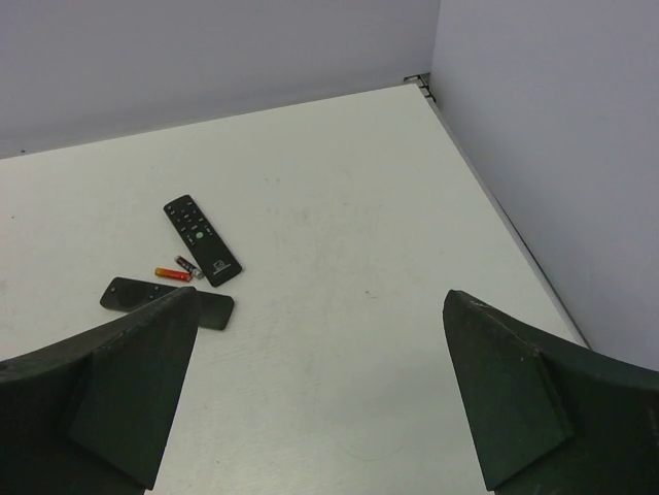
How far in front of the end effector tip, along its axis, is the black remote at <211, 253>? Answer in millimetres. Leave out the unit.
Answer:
216
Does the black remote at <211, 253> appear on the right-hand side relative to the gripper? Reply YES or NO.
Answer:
NO
